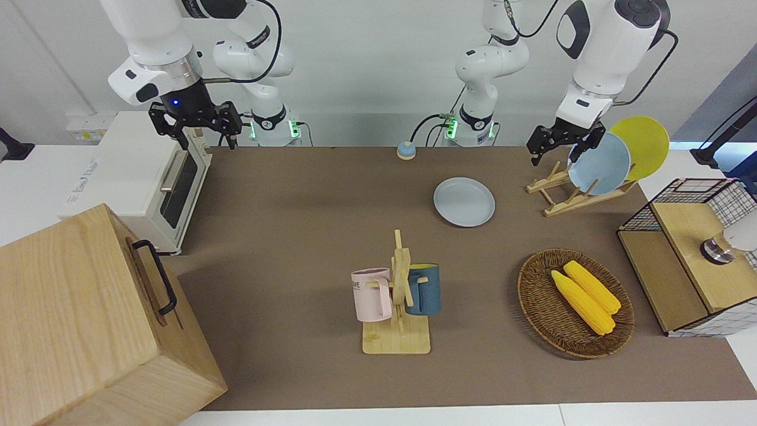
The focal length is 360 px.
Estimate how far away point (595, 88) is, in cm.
63.9
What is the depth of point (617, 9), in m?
0.561
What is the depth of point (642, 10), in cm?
55.5
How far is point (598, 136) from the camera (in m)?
0.775
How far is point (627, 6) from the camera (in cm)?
55.9
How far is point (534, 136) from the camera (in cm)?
77.8
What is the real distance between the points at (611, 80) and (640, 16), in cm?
10.0
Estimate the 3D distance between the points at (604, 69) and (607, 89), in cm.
4.0
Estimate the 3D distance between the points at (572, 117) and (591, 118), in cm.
3.1
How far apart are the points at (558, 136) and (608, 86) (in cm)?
14.4
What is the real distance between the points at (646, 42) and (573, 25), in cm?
12.0
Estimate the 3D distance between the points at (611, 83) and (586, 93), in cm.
3.9
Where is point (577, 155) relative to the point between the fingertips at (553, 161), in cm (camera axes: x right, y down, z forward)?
4.4, -0.9, -2.3
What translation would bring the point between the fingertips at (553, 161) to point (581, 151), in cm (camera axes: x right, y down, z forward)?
4.7, -1.7, -3.2
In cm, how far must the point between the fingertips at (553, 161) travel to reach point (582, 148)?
6.6
